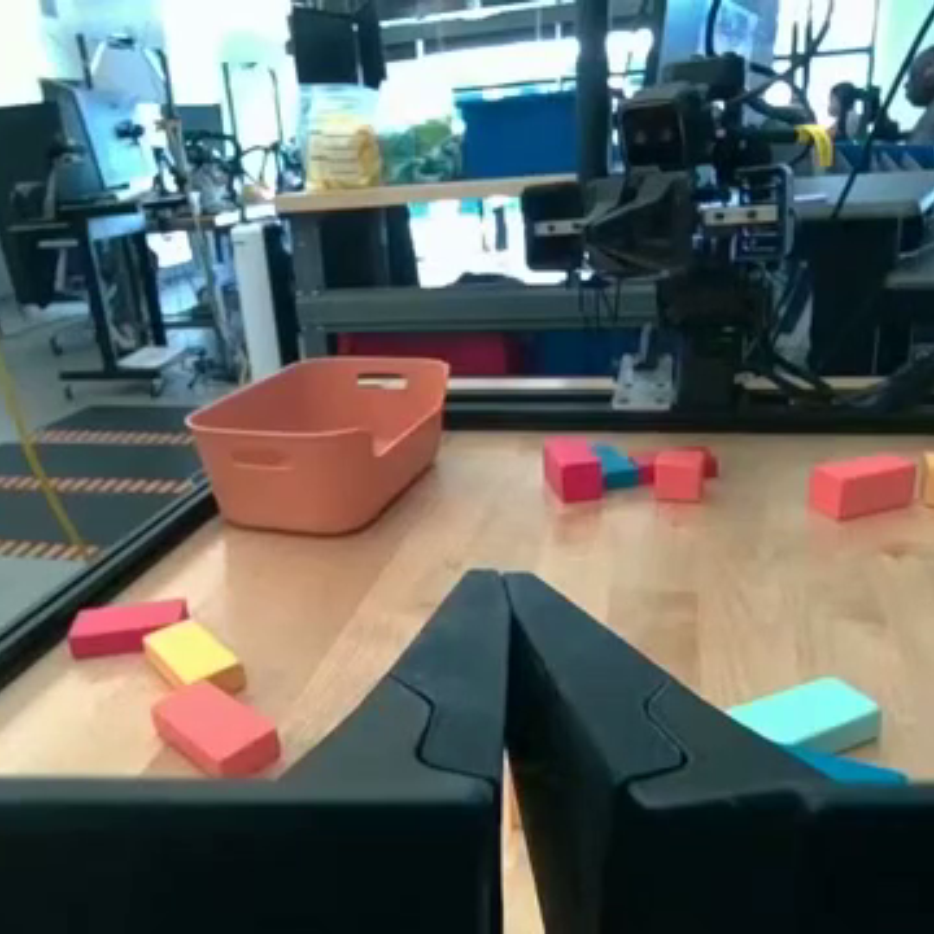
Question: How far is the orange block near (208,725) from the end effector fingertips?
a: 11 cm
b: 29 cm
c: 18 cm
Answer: b

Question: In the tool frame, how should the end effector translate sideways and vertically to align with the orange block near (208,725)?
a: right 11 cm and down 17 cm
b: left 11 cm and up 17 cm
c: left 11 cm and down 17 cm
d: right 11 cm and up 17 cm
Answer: c

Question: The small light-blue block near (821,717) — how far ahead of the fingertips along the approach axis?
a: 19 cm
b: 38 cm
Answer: a

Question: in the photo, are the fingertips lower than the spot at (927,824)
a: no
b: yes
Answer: a

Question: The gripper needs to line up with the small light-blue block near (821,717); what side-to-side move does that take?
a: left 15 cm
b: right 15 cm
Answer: b

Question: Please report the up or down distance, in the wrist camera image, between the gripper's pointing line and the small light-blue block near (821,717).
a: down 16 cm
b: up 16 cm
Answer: a

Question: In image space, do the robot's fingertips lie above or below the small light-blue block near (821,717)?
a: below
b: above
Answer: b

